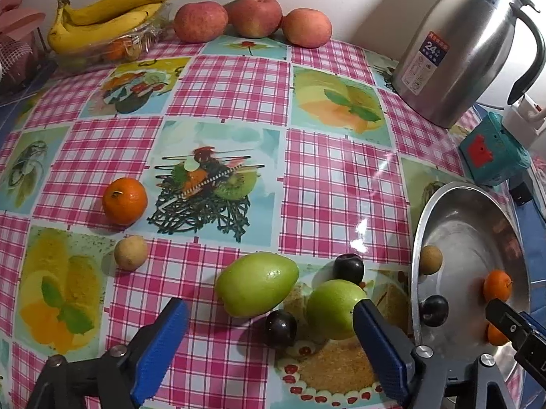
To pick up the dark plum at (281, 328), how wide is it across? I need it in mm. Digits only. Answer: 21
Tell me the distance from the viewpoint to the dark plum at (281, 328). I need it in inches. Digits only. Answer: 5.7
